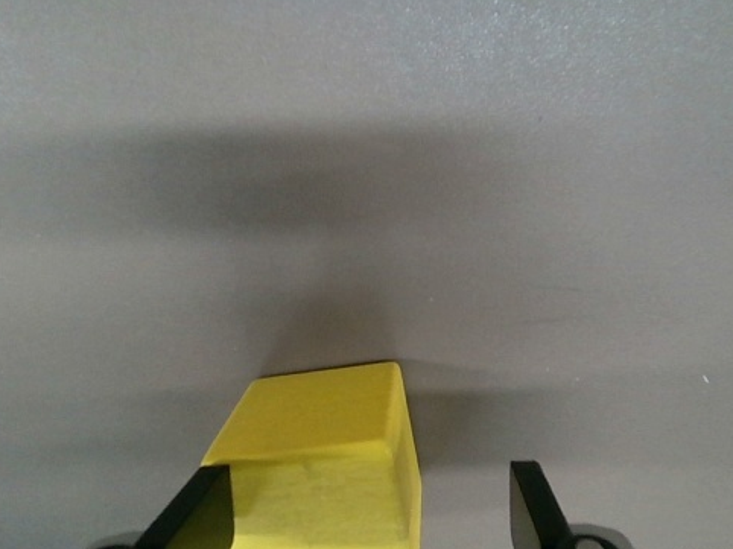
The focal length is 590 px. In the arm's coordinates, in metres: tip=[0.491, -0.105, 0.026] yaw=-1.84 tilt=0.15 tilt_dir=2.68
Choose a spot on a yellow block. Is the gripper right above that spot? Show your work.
Yellow block: at (317, 447)
Going straight down, the gripper lands at: (371, 482)
Error right in the image ≈ -0.012 m
Error up in the image ≈ 0.020 m
Image right, in the arm's axes = (cos(yaw), sin(yaw)) = (cos(-1.84), sin(-1.84)) = (-0.266, -0.964)
Image up, in the arm's axes = (-sin(yaw), cos(yaw)) = (0.964, -0.266)
Move = error right * image right + error up * image up = -0.012 * (-0.266, -0.964) + 0.020 * (0.964, -0.266) = (0.022, 0.006) m
Target = tip + move = (0.491, -0.105) + (0.022, 0.006) = (0.513, -0.099) m
Length of the move = sqrt(0.022^2 + 0.006^2) = 0.023 m
Lined up (within 0.02 m)? 0.023 >= 0.02, so no
